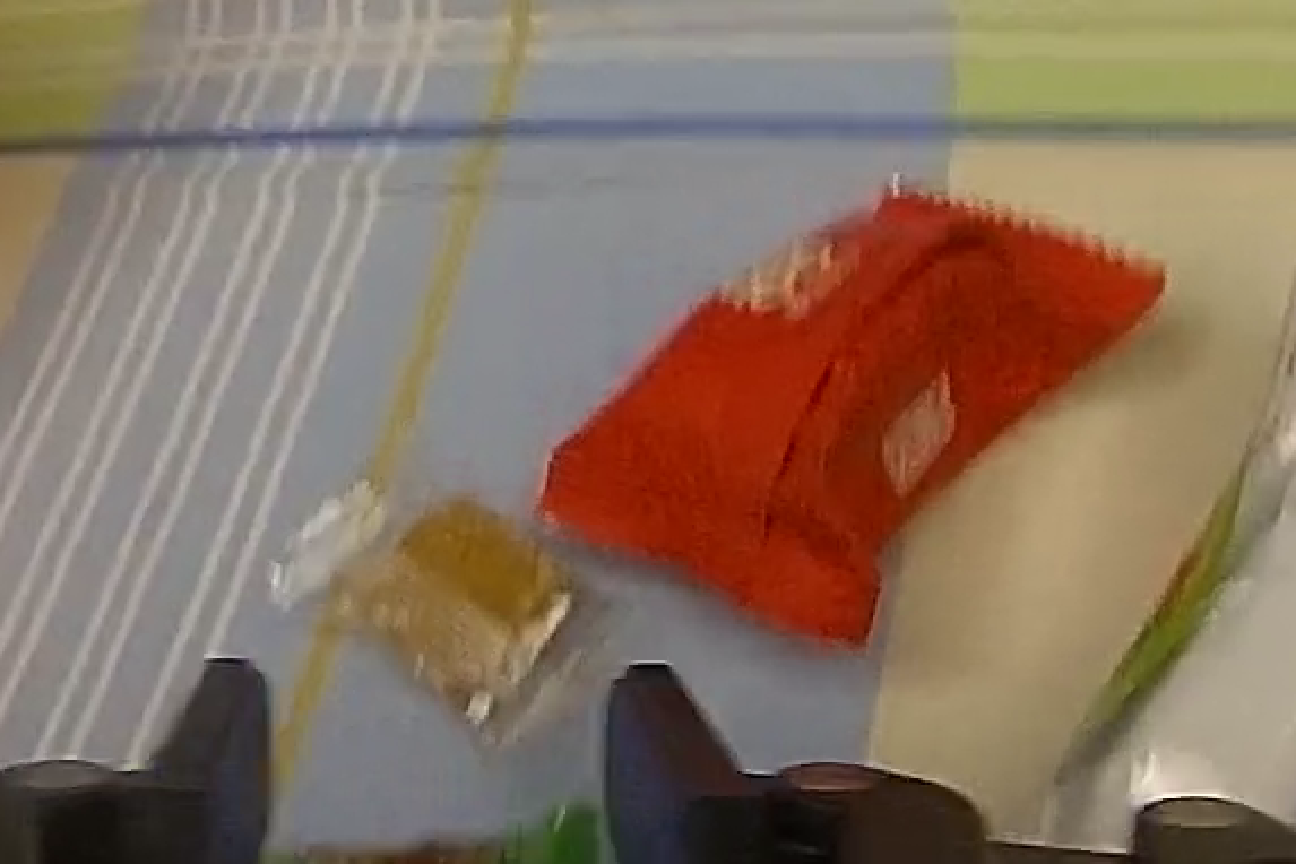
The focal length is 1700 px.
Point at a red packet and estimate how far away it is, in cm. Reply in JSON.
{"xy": [835, 381], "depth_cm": 18.4}
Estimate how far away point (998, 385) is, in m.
0.192
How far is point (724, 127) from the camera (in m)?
0.246
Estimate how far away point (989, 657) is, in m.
0.183
